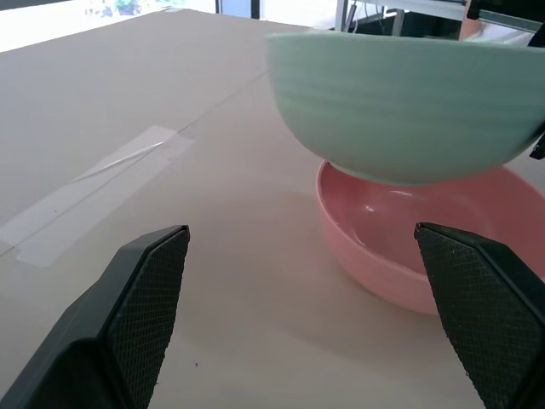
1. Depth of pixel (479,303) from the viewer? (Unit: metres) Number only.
0.072
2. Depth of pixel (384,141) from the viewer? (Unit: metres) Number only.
0.131
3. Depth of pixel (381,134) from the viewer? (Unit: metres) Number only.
0.129
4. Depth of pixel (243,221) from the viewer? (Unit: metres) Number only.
0.248
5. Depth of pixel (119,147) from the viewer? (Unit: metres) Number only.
0.328
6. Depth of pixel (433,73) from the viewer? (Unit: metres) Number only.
0.109
